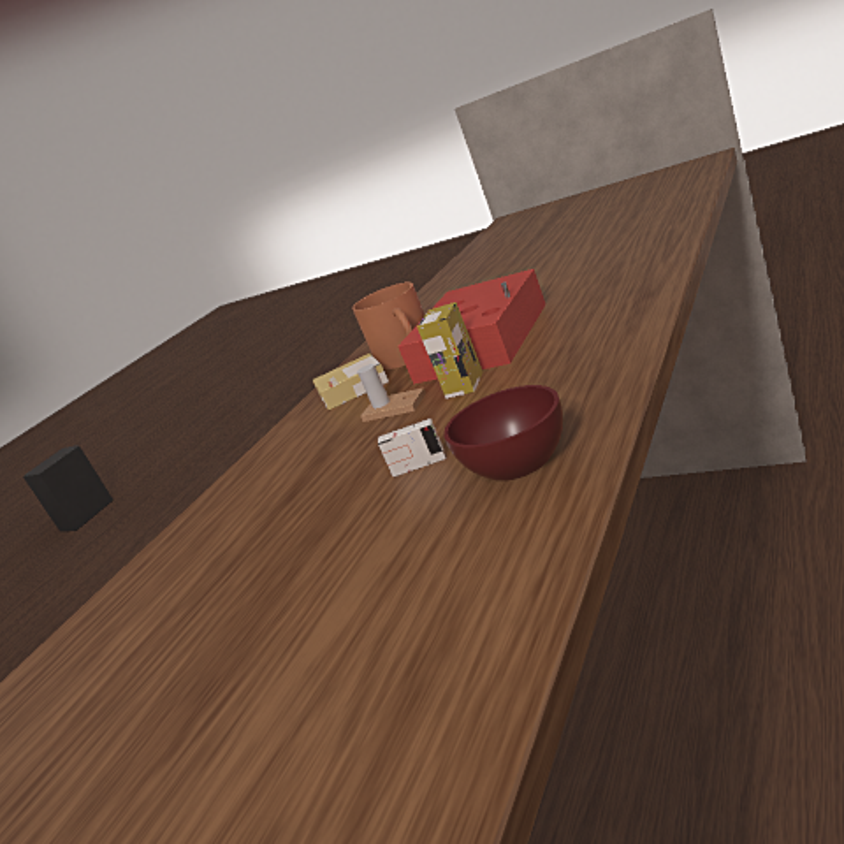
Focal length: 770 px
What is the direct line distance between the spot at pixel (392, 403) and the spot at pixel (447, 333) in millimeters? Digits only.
118
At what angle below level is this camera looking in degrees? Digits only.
22
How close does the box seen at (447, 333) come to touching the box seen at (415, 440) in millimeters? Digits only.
136
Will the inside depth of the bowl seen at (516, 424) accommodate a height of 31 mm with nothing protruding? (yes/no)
Yes.
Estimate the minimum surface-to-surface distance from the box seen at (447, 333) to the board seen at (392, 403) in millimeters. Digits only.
34
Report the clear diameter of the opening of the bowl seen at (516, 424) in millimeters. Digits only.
97
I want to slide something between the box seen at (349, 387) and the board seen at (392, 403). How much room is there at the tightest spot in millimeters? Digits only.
59
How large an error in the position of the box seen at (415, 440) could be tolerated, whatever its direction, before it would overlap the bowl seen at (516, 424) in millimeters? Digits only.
33
